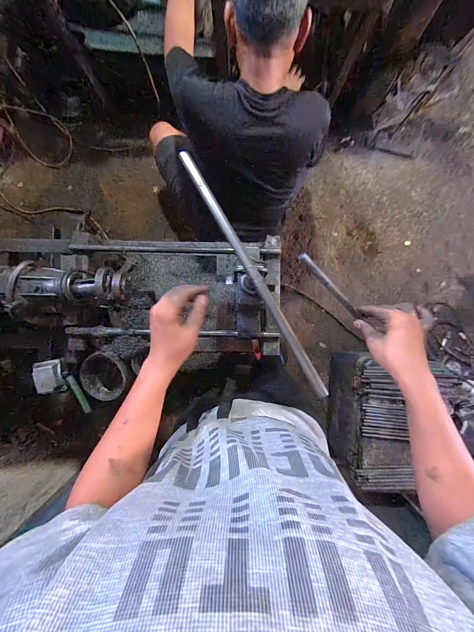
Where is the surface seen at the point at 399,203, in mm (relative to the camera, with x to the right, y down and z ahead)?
(844, -586, 1390)

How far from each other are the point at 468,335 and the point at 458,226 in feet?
1.87

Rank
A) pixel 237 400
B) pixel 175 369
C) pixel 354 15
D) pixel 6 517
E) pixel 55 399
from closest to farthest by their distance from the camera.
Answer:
pixel 175 369
pixel 237 400
pixel 6 517
pixel 354 15
pixel 55 399

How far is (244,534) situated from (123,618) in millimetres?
95

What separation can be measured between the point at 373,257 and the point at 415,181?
1.543 feet

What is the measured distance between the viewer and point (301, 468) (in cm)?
32.7

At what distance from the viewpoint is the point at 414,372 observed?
1.215ft

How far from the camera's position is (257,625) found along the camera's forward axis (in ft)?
0.54

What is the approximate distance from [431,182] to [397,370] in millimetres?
1538

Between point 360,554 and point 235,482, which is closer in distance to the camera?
point 360,554

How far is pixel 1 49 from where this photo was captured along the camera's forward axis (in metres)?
1.17

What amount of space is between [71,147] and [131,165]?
11.48 inches

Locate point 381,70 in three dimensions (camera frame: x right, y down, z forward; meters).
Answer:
(0.625, -1.062, 1.157)

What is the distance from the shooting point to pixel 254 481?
0.29m

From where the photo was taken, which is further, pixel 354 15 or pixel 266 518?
pixel 354 15

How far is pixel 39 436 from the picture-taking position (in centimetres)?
137.1

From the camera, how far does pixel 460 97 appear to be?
146.6cm

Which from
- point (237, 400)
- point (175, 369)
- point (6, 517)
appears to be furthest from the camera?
point (6, 517)

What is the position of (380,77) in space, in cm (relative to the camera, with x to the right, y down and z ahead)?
(63.5, -105.2, 117.8)

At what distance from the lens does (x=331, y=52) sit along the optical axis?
117.3 cm

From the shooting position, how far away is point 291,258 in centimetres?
136.4

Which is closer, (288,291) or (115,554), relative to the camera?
(115,554)

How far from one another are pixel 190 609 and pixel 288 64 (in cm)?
94.9
